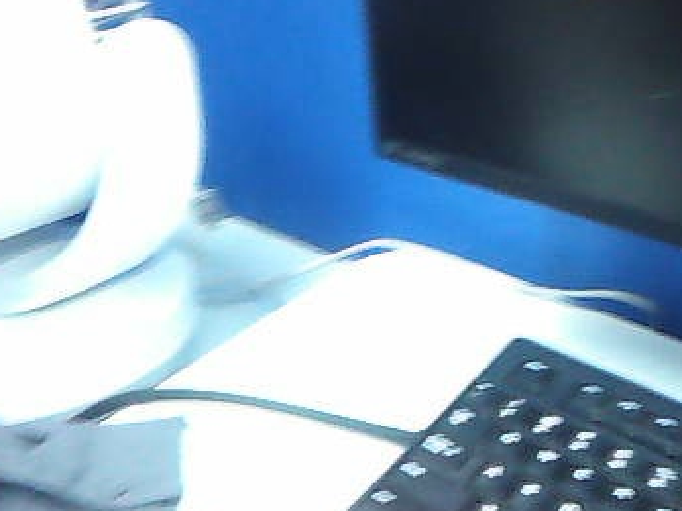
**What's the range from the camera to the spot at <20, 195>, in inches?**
19.5 inches.

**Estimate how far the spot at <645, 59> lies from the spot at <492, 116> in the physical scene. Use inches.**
3.0 inches.

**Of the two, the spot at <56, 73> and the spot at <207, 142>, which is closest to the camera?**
The spot at <56, 73>.

